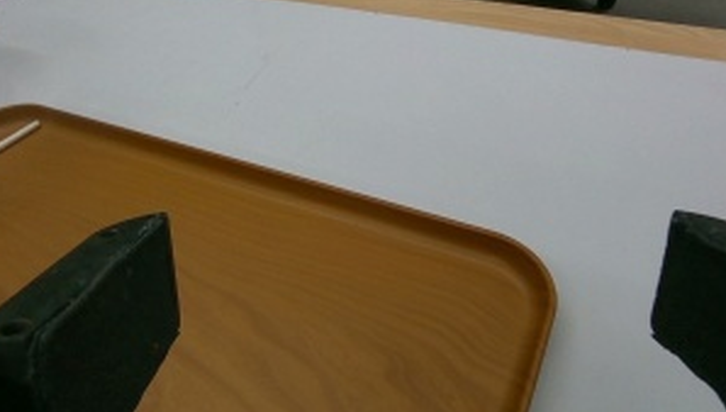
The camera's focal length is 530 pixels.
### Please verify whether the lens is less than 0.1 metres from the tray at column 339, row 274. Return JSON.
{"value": false}

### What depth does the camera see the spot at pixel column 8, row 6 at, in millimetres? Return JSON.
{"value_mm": 532}

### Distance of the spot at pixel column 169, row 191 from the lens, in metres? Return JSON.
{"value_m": 0.296}

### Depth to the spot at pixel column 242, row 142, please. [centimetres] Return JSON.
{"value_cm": 32.8}

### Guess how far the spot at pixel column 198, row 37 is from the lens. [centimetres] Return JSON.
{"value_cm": 44.1}

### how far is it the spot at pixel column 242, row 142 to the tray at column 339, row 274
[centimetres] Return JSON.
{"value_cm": 12.7}

